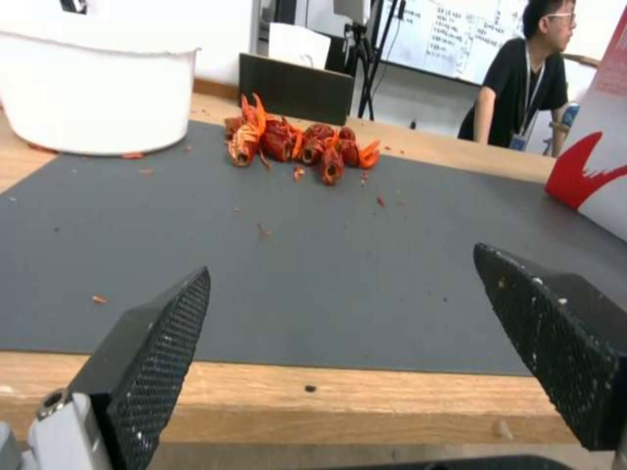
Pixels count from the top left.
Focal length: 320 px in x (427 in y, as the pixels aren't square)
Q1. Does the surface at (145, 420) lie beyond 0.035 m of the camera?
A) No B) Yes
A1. B

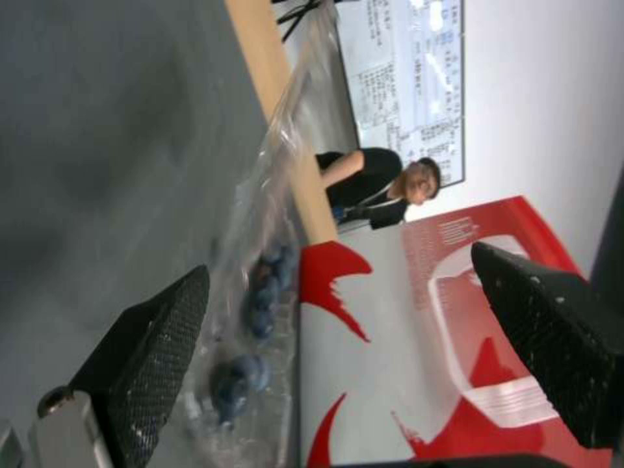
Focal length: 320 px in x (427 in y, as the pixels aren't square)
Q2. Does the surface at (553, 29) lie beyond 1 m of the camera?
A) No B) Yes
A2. B

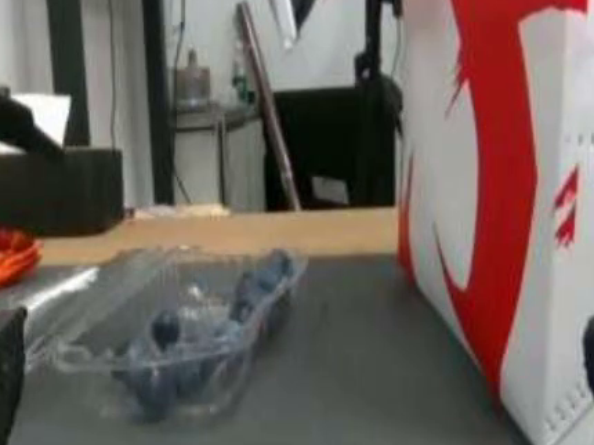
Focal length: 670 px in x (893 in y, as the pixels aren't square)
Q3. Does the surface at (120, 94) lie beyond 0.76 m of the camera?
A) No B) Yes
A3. B

